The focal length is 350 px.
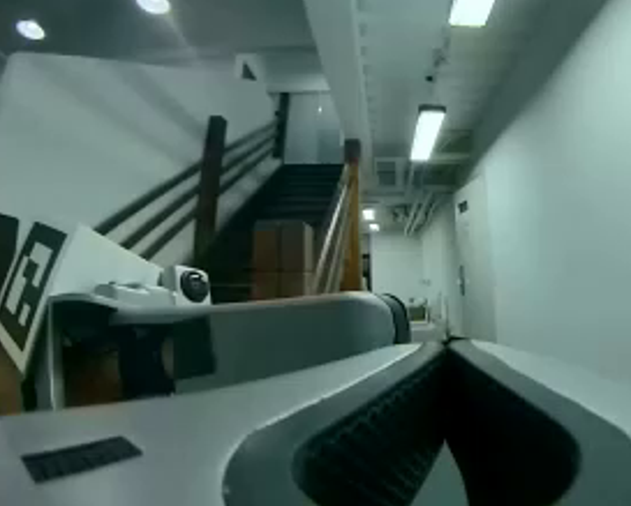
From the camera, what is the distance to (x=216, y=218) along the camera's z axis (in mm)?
3519

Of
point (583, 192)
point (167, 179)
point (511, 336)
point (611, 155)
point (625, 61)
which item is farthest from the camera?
point (167, 179)

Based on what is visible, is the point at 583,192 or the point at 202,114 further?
the point at 202,114

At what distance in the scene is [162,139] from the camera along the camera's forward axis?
281.5 centimetres

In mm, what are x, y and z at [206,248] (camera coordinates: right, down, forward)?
(-990, -25, 3389)

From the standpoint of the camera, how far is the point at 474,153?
123.87 inches

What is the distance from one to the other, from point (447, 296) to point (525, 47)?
3.380 meters

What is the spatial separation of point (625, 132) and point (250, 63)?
143.08 inches

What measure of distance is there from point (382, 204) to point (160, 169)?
268.6cm

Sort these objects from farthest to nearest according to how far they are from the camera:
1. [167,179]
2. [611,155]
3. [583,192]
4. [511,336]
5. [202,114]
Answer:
[202,114], [167,179], [511,336], [583,192], [611,155]

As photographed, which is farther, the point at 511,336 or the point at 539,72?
the point at 511,336

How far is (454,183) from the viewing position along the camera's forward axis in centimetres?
391.5

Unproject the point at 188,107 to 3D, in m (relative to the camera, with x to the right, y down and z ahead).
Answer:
(-1.199, -1.222, 3.076)

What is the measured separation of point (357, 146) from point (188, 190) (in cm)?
155.2

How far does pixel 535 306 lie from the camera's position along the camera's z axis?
1.973 meters

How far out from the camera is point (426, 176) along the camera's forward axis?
4.037 metres

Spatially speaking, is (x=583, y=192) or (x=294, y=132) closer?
(x=583, y=192)

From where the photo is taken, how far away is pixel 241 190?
13.014 feet

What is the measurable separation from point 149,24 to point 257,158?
6.359 feet

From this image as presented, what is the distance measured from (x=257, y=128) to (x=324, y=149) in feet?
2.900

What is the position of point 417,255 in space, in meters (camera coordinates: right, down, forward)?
(1.399, 0.064, 4.834)

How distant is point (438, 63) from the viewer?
2071 millimetres

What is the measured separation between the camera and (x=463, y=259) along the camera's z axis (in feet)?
11.777
